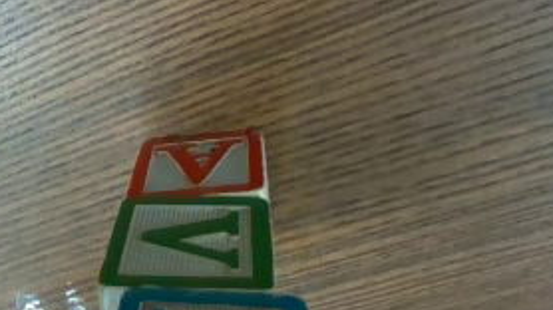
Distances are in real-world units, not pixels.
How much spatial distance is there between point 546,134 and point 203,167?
0.084 metres

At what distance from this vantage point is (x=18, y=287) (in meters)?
0.179

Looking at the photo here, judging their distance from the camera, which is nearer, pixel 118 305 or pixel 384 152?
pixel 118 305

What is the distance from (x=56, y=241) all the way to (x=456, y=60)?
11.3 centimetres

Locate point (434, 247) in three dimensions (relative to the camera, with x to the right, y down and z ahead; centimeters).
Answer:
(4.1, 2.5, 17.7)

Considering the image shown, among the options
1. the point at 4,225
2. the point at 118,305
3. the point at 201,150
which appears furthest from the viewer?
the point at 4,225

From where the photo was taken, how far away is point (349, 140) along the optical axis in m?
0.162

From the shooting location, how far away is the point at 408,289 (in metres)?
0.183

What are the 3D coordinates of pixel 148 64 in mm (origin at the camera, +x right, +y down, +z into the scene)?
(-31, -21, 151)

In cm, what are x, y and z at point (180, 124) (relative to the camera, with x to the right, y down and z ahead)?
(-2.4, -0.8, 15.8)

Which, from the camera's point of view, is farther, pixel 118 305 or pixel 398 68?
pixel 398 68

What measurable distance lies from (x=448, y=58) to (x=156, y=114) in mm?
69

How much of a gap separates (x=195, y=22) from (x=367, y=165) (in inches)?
2.18

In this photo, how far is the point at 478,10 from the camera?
0.492ft

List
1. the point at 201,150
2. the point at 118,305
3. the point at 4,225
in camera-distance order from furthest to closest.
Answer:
1. the point at 4,225
2. the point at 201,150
3. the point at 118,305

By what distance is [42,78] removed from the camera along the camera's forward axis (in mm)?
152

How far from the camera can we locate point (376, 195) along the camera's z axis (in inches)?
6.68

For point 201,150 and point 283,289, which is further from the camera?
point 283,289

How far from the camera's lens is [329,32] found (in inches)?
5.91

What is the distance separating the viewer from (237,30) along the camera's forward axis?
0.488 ft

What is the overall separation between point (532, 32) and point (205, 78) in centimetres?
7.4

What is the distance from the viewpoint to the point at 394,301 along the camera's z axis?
0.609ft
